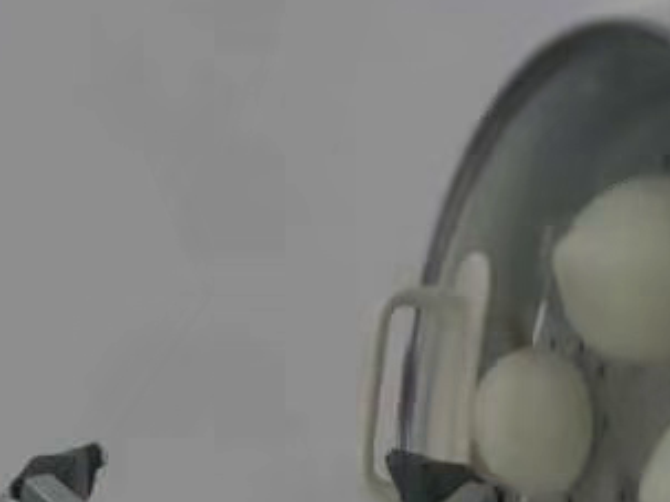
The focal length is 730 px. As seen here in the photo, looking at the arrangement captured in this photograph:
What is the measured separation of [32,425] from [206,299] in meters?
0.188

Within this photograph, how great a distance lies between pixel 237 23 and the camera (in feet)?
2.106

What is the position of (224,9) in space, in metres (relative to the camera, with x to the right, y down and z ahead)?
(-0.099, -0.211, 0.640)

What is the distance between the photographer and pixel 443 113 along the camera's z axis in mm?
676

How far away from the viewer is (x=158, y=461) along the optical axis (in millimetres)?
611

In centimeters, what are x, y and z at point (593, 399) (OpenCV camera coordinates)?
(13.2, 7.8, 40.0)

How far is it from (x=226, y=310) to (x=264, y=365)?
59 mm

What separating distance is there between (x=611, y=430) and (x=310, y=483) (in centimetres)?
31.8

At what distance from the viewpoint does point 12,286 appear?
596 mm

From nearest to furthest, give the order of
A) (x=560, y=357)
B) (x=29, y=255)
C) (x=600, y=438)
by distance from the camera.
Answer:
(x=600, y=438) → (x=560, y=357) → (x=29, y=255)

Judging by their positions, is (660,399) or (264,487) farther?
(264,487)

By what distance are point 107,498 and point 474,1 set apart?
1.790 ft

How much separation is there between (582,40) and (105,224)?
0.422 m

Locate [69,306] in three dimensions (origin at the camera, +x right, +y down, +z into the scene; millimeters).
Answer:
(-231, 48, 606)

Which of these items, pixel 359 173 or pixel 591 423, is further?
pixel 359 173

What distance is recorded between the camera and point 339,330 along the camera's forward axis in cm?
64.8

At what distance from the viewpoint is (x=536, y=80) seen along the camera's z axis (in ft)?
1.173

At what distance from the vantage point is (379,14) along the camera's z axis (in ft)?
2.187

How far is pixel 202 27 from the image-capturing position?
636 mm

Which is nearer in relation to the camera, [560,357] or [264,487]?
[560,357]

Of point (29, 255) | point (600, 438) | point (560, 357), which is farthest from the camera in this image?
point (29, 255)

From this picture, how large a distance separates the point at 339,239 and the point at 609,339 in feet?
1.116

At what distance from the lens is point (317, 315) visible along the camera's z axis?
646 mm
